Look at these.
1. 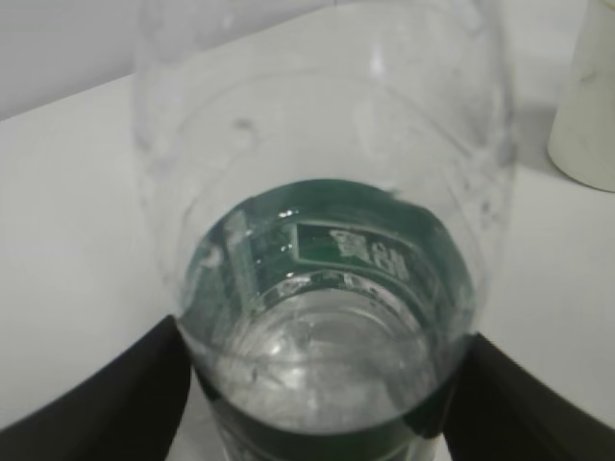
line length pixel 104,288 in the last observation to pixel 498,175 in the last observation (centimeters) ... 20.2
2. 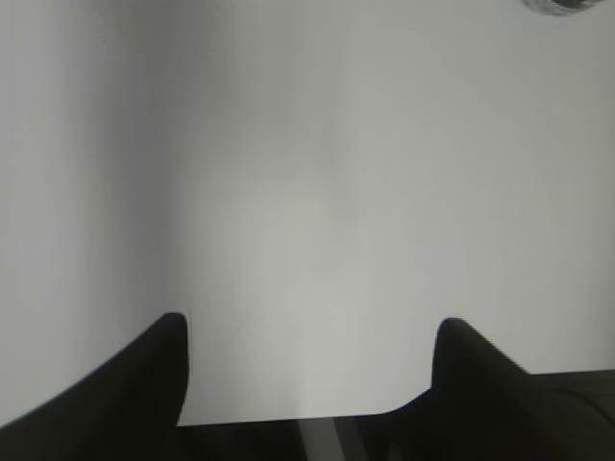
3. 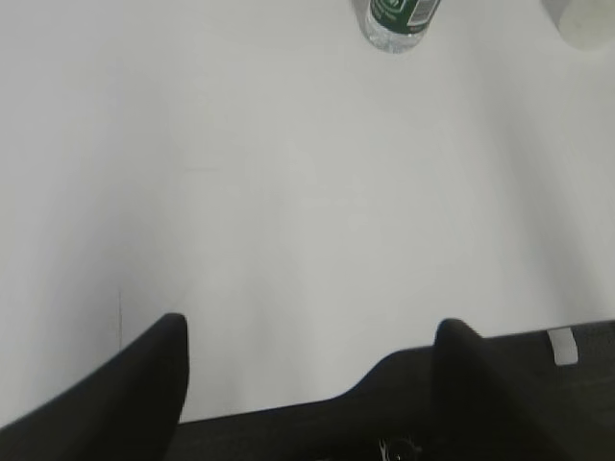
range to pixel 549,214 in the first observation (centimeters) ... 22.6
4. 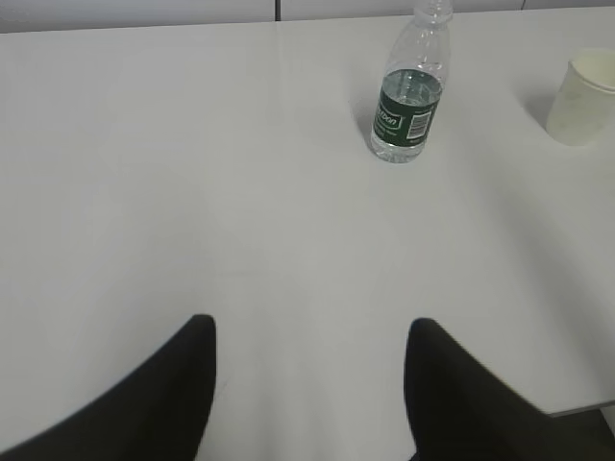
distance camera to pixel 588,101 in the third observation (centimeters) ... 46.2
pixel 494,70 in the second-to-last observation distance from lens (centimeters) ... 46.0
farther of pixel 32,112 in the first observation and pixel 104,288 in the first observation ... pixel 32,112 in the first observation
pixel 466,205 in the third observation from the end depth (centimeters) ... 35.1
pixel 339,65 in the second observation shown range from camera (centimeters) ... 33.1
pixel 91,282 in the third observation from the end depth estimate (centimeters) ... 33.0
